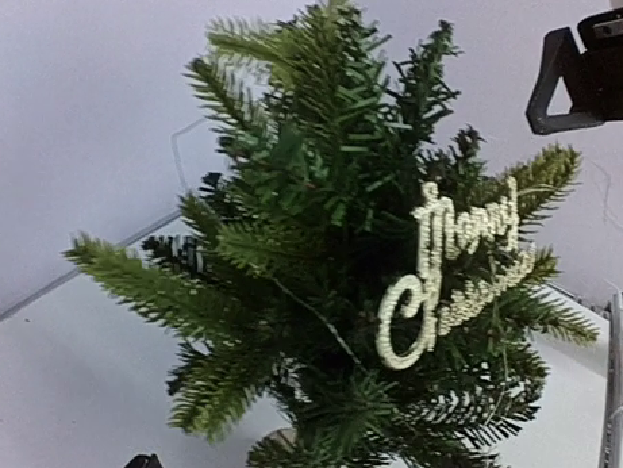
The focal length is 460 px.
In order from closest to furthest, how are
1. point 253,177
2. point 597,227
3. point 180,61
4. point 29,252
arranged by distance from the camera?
point 253,177, point 29,252, point 180,61, point 597,227

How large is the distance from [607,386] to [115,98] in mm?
799

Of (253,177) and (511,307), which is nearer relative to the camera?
(253,177)

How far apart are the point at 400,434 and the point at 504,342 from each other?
9.5 centimetres

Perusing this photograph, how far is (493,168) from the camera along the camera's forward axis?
0.782 metres

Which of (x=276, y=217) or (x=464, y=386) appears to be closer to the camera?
(x=276, y=217)

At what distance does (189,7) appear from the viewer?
55.4cm

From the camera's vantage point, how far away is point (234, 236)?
15.4cm

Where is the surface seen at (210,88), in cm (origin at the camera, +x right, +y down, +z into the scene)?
(-3.5, -5.1, 15.2)

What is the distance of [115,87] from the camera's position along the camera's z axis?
514 mm

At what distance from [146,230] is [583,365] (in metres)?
0.703

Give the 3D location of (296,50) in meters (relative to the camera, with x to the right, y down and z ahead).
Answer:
(-0.005, -0.065, 0.155)

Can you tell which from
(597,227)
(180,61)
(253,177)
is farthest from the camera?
(597,227)

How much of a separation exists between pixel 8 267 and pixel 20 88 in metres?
0.218

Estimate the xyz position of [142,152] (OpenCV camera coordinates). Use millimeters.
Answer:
(-236, -115, 610)

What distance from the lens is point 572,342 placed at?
636 millimetres

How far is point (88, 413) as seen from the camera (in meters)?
0.407

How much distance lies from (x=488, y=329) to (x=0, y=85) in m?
0.473

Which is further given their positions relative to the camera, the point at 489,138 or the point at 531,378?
the point at 489,138

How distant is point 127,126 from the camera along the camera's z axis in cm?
56.2

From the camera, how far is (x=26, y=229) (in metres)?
0.483

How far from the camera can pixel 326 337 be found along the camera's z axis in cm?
16.4

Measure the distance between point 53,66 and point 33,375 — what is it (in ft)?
1.101
